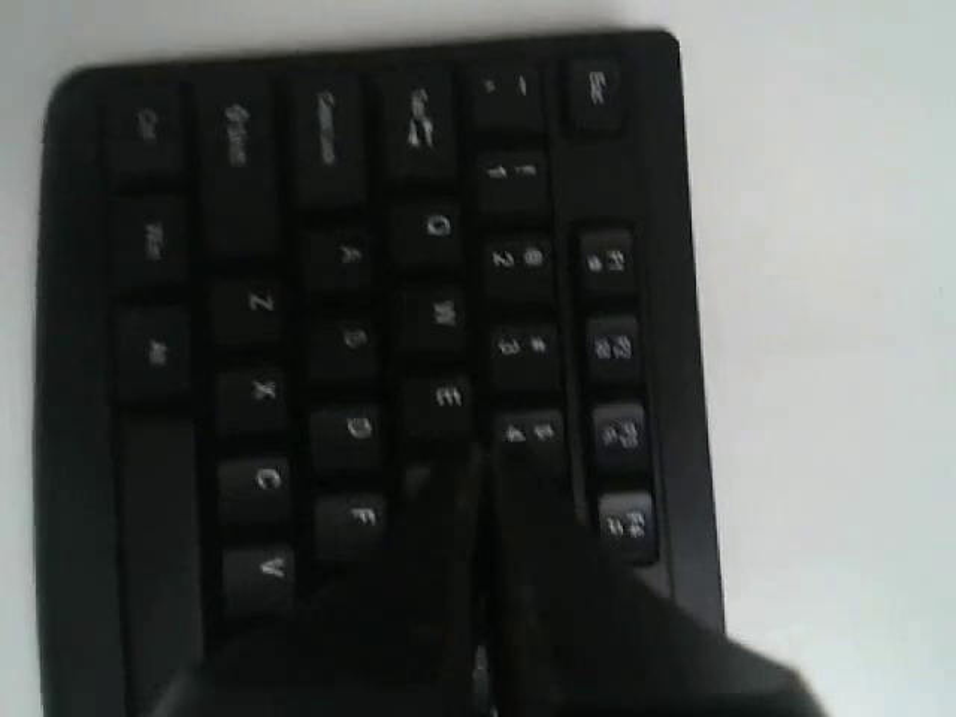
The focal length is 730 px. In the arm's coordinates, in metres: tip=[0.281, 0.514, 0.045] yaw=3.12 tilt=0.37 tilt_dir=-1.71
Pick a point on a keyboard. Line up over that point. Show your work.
Keyboard: pixel (330, 269)
Spot straight below the gripper: (474, 492)
Gap right in the image ≈ -0.031 m
Gap up in the image ≈ 0.046 m
Image right, in the arm's axes = (cos(yaw), sin(yaw)) = (cos(3.12), sin(3.12)) = (-1.000, 0.022)
Image up, in the arm's axes = (-sin(yaw), cos(yaw)) = (-0.022, -1.000)
Move = gap right × image right + gap up × image up = -0.031 × (-1.000, 0.022) + 0.046 × (-0.022, -1.000) = (0.030, -0.047) m
Target = tip + move = (0.281, 0.514) + (0.030, -0.047) = (0.311, 0.467) m
Length of the move = √(0.030² + (-0.047)²) = 0.056 m
Lined up before the move (within 0.02 m)? 0.056 ≥ 0.02, so no
